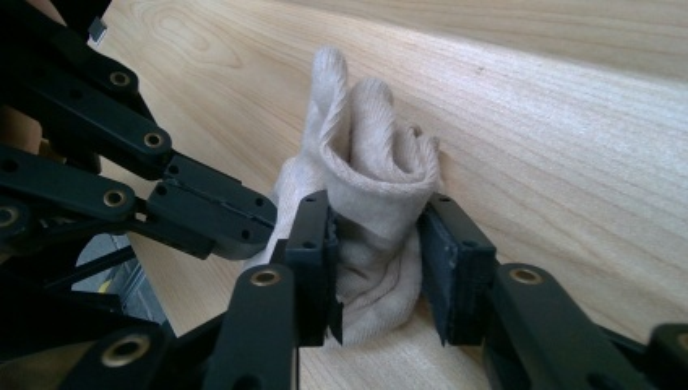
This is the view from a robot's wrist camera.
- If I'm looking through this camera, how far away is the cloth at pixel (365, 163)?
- Somewhere near 3.2in.
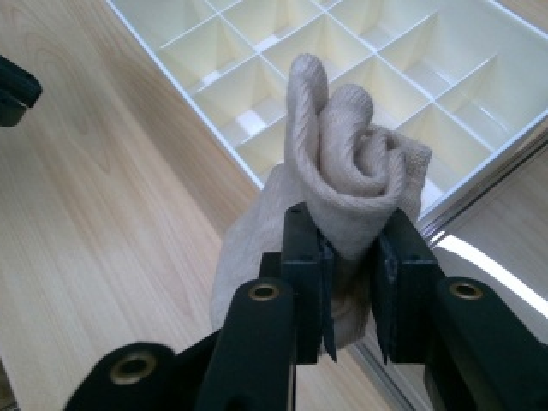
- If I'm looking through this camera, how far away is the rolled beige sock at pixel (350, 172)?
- Somewhere near 3.0in.
